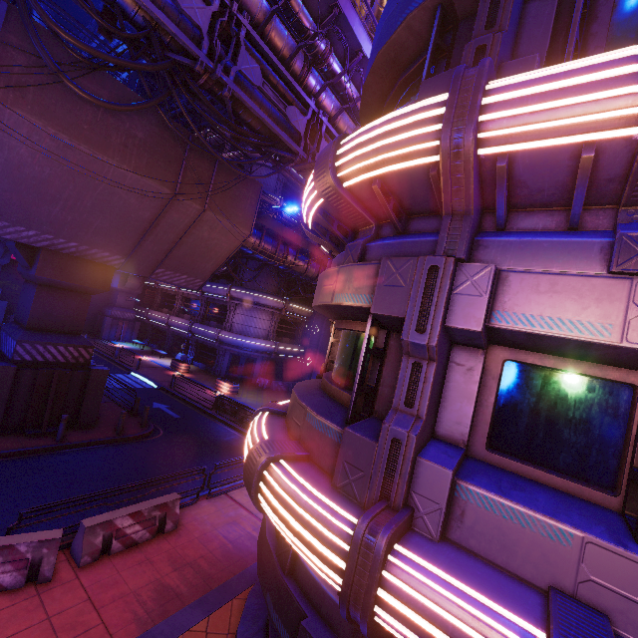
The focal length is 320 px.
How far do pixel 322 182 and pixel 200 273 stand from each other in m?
14.4

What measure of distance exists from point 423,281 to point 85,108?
13.0 meters

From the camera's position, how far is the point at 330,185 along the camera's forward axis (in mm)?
4680

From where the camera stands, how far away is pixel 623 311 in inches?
115

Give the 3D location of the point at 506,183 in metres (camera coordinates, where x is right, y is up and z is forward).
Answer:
(2.01, 1.44, 3.41)

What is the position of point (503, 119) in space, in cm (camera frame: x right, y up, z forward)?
(174, 188, 300)

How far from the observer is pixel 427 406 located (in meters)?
3.61

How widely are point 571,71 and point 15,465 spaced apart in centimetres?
1668

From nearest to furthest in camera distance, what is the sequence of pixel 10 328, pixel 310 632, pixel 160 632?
pixel 310 632
pixel 160 632
pixel 10 328

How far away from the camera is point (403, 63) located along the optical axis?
18.9 ft

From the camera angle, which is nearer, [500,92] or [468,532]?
[500,92]

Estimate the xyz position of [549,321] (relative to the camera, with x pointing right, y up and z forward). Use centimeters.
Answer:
(232, -3, 321)

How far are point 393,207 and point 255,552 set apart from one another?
392 inches

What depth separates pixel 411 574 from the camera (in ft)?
9.32

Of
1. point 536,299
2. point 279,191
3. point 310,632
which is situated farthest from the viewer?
point 279,191

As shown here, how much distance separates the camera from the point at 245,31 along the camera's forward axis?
10945 millimetres

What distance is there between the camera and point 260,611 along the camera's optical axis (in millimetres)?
6512

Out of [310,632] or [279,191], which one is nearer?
[310,632]

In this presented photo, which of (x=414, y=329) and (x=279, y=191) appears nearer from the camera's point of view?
(x=414, y=329)

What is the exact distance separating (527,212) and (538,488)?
301cm

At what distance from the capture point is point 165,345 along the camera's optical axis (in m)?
38.8

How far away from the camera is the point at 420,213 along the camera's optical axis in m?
4.38

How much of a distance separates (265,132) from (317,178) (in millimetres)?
10382
